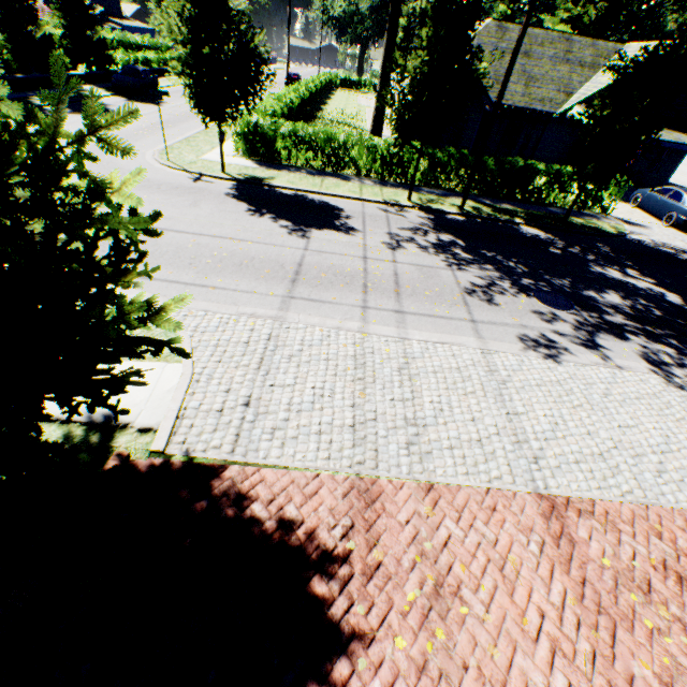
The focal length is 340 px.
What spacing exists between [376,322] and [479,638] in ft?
18.5

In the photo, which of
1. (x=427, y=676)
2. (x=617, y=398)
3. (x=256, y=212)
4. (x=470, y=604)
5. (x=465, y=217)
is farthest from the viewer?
(x=465, y=217)

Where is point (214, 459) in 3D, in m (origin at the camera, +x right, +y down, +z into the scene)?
(-1.86, 1.68, 4.95)

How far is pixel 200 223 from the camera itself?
10.6 m

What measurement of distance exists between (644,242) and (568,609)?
17.6 metres

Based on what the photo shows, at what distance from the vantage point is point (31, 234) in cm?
198

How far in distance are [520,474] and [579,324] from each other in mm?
5675

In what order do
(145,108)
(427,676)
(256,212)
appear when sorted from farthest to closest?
(145,108) → (256,212) → (427,676)

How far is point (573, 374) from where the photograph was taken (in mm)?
7379

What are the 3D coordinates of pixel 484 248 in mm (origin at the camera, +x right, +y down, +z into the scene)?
(5037, -3390, 12258)

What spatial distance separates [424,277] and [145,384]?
26.9 ft

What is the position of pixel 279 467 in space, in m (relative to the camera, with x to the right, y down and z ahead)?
(-0.93, 1.80, 4.99)

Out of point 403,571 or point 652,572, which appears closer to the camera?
point 403,571

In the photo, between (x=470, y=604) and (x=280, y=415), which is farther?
(x=280, y=415)

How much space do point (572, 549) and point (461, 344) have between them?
4175mm

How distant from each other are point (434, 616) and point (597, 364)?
681cm

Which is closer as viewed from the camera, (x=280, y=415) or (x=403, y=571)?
(x=403, y=571)

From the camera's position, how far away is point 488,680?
127 inches

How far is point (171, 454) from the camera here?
4875mm

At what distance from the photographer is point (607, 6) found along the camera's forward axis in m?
43.0

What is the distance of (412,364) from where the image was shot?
22.6ft

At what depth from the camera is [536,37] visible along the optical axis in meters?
24.3

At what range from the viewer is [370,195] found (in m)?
14.8
